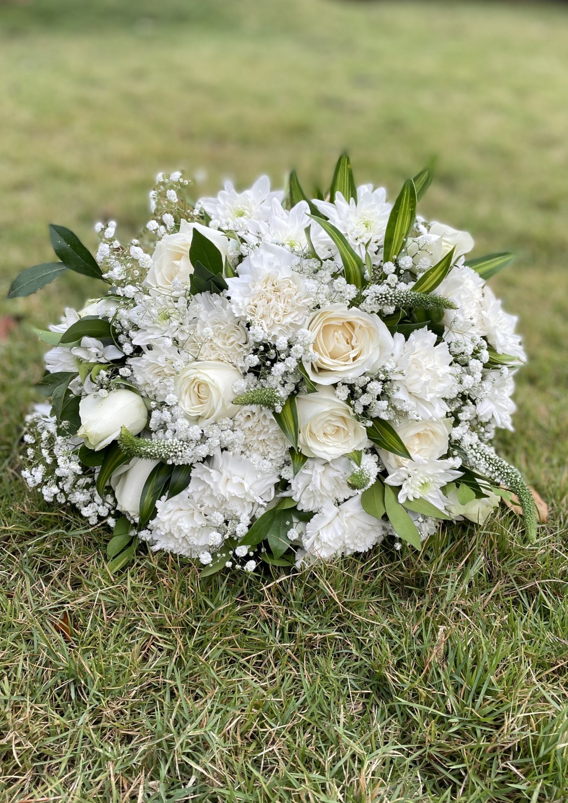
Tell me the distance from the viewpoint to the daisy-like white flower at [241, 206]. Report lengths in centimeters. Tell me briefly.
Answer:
59.8 centimetres or so.
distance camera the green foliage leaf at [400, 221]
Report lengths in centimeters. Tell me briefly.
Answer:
It's about 56.1 centimetres away.
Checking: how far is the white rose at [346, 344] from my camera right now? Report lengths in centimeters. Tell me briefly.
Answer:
The white rose at [346, 344] sits about 54.5 centimetres away.
